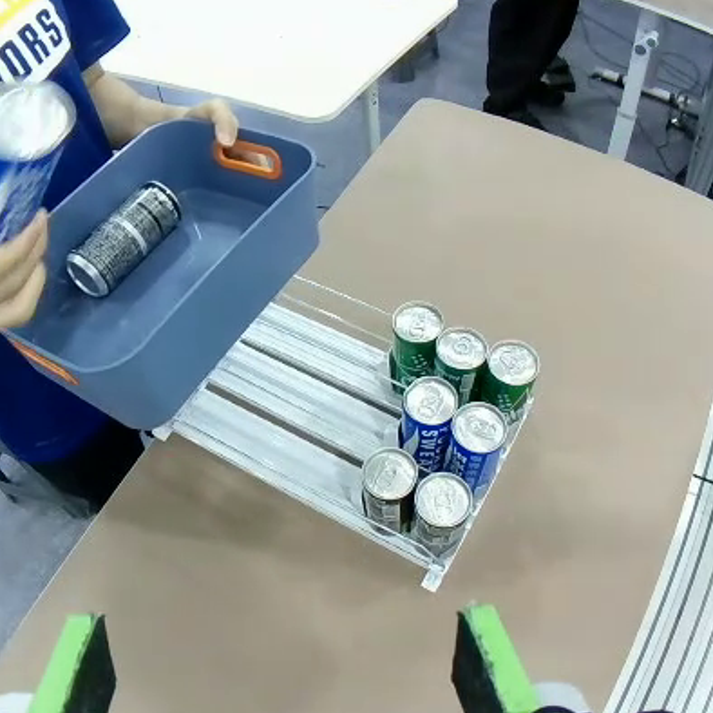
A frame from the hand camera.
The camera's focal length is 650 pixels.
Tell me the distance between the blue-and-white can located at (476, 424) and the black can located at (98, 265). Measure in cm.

roughly 36.7cm

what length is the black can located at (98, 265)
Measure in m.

roughly 0.123m

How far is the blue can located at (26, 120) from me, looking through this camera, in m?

roughly 0.304m

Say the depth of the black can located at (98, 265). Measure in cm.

roughly 54.8cm

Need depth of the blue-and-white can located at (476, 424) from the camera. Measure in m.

roughly 0.577m

